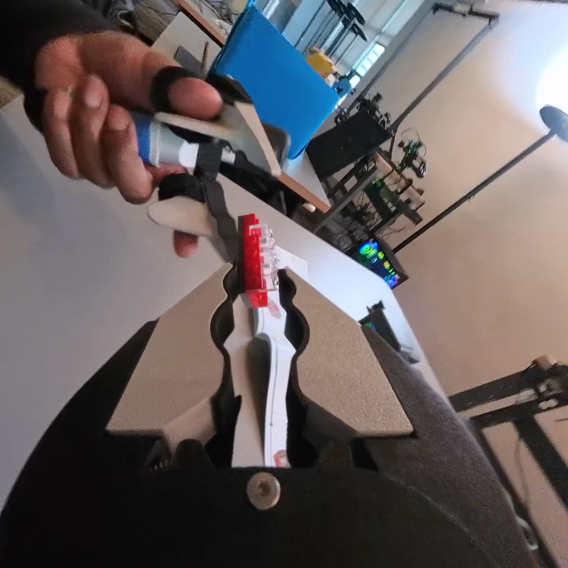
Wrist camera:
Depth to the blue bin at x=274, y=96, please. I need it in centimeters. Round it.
99 cm
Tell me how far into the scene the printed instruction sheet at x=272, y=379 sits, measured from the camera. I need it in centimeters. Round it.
26 cm
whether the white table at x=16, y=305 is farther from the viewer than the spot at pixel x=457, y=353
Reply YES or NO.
NO
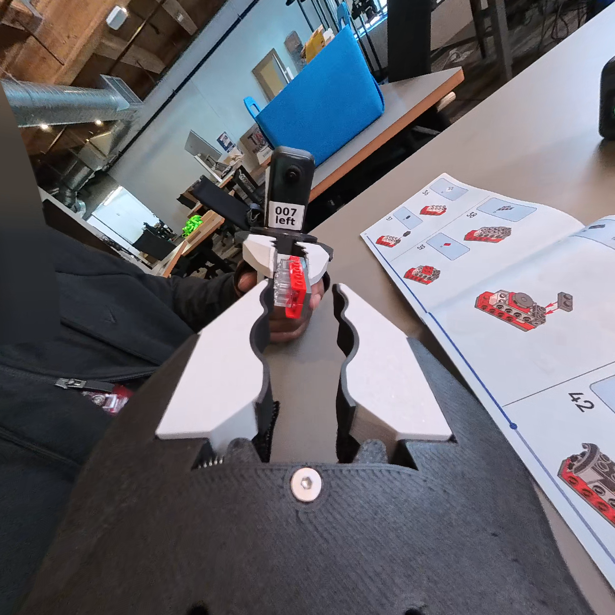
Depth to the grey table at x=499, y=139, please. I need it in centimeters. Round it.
31 cm
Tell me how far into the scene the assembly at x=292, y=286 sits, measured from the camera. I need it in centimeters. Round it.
14 cm
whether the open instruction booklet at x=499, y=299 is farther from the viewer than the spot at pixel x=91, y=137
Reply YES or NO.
NO
